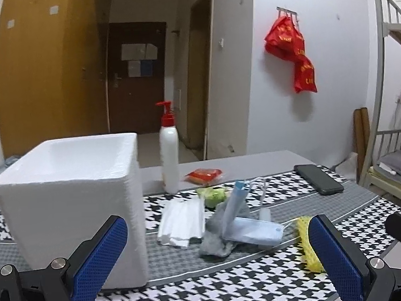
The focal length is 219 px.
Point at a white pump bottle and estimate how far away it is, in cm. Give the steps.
Location: (169, 154)
Edge pixels: (166, 100), (172, 193)
Size in the image = sqrt((172 - 166)^2 + (193 - 100)^2) = 93 px
True size ≈ 20.0 cm
Depth = focal length * true size / size in the image = 219 * 20.0 / 93 = 47.1 cm
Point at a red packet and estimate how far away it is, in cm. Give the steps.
Location: (203, 175)
Edge pixels: (184, 176), (219, 178)
Size in the image = sqrt((219 - 184)^2 + (178 - 176)^2) = 35 px
True size ≈ 8.5 cm
Depth = focal length * true size / size in the image = 219 * 8.5 / 35 = 53.2 cm
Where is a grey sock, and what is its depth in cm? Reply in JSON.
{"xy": [219, 240], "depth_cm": 31.4}
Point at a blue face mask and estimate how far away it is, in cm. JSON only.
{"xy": [251, 225], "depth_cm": 32.7}
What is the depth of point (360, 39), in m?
1.762
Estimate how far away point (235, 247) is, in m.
0.320
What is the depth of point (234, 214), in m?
0.299
